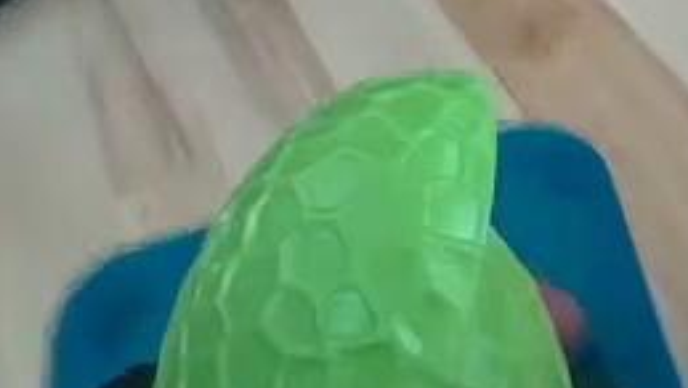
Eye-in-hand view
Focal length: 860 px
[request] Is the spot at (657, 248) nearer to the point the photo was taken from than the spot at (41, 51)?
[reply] yep
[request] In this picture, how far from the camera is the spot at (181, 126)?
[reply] approx. 0.32 meters
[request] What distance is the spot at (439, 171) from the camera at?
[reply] approx. 0.08 meters
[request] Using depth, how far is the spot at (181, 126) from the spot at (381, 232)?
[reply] approx. 0.25 meters
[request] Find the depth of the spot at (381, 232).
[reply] approx. 0.08 meters
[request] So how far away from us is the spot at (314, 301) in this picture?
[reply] approx. 0.08 meters
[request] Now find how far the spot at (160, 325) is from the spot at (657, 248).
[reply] approx. 0.13 meters
